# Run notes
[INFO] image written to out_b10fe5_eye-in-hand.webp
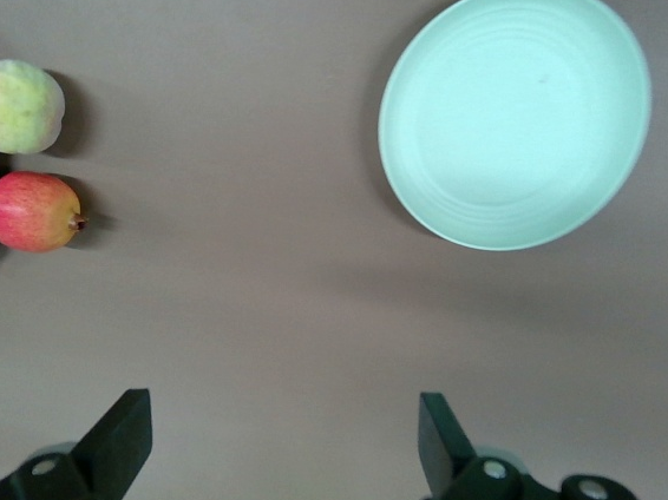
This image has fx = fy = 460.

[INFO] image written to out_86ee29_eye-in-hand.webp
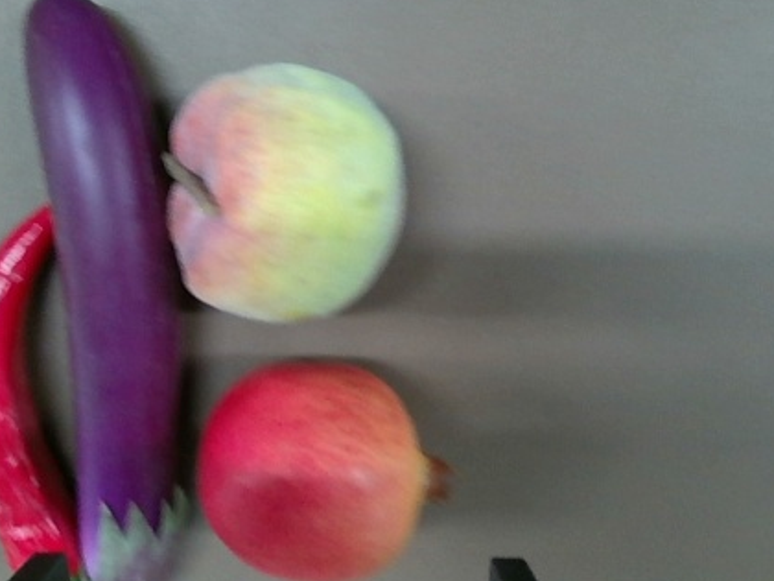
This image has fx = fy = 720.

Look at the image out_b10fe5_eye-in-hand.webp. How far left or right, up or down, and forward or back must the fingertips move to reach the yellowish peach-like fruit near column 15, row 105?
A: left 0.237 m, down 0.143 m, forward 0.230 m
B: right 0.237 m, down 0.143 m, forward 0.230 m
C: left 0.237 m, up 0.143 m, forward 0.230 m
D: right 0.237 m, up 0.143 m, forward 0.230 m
C
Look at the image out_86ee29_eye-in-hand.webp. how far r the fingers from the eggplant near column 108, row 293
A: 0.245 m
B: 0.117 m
B
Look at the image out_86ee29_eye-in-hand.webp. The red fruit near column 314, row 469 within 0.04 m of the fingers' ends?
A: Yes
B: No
B
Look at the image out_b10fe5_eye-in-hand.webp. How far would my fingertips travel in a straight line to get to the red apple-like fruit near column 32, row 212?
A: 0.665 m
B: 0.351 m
B
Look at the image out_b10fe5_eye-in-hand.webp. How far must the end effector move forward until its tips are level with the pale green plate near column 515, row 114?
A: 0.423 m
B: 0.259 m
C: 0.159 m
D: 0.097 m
B
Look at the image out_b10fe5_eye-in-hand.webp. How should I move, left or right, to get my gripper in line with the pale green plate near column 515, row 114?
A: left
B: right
B
